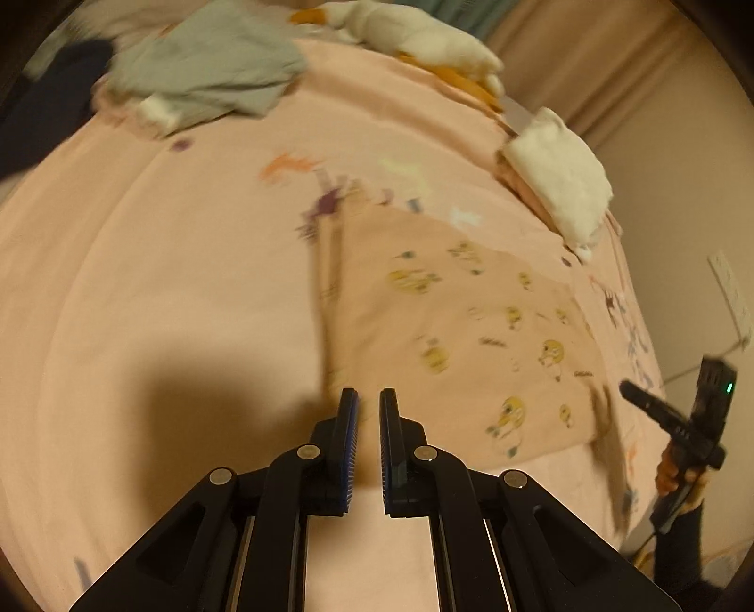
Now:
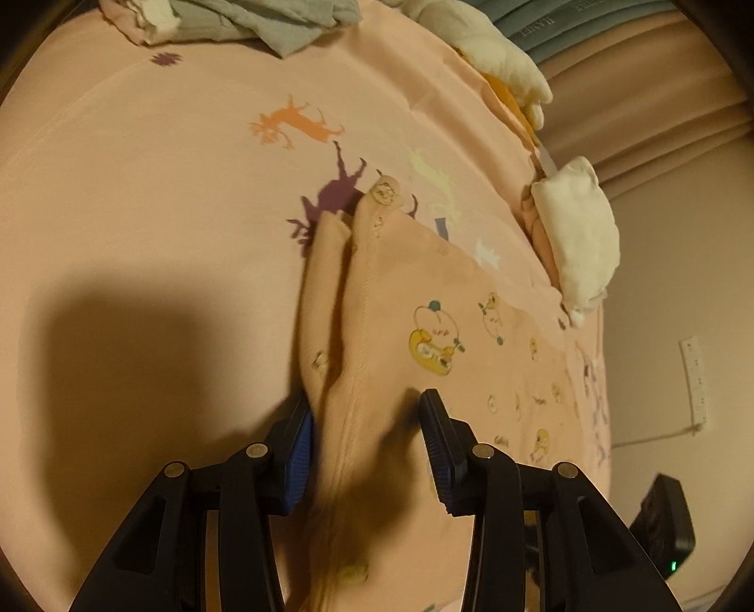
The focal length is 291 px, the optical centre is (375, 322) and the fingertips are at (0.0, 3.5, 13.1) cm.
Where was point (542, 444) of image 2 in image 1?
[551, 353]
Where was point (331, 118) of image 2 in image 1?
[311, 153]
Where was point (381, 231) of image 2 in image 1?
[356, 218]
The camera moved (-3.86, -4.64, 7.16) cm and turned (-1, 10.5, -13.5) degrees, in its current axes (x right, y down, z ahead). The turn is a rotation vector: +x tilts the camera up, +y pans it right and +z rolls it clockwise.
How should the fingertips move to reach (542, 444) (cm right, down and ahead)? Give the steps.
Match in image 1: (551, 353)
Lens distortion: too large to triangulate
Estimated depth: about 21.5 cm
Right of the camera: about 15.1 cm
Down from the camera: about 11.0 cm
Offset = (right, down, depth) - fingertips = (15.1, 11.0, 21.5) - (0.0, 3.5, 13.1) = (15.1, 7.5, 8.4) cm
If I closed now, would that point be between the fingertips? no
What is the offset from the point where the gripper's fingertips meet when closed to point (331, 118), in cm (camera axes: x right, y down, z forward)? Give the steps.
Match in image 1: (311, 153)
Lens distortion: too large to triangulate
Estimated depth: about 18.3 cm
Right of the camera: about -3.5 cm
Down from the camera: about -15.9 cm
Offset = (right, down, depth) - fingertips = (-3.5, -15.9, 18.3) - (0.0, 3.5, 13.1) = (-3.5, -19.4, 5.2) cm
If I closed now, would that point be between the fingertips? no
